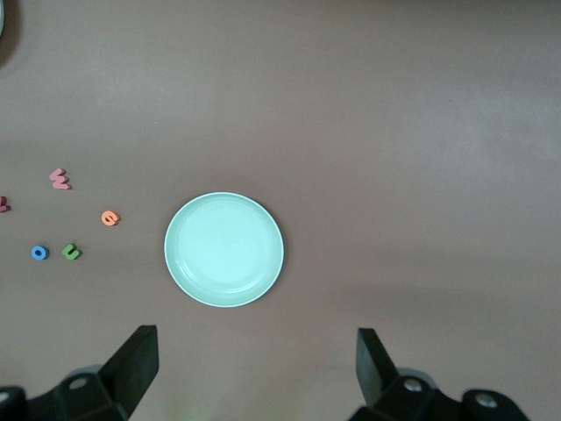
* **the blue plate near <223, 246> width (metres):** 0.198
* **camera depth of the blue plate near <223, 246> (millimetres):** 583
